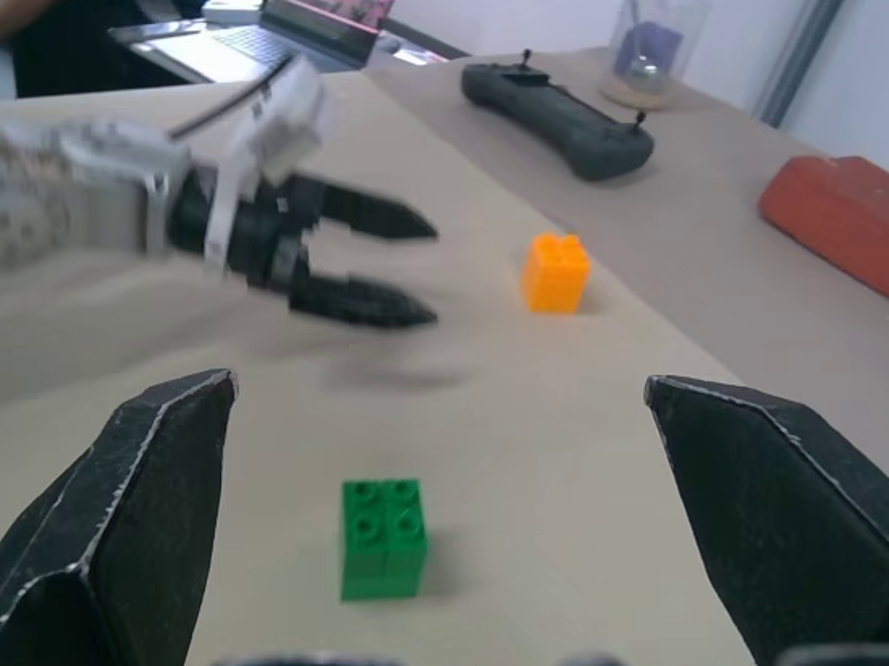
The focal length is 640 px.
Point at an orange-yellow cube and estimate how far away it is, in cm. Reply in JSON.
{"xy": [556, 269], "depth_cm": 39.0}
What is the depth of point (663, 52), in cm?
68.9
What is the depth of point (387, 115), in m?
0.628
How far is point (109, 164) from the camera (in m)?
0.312
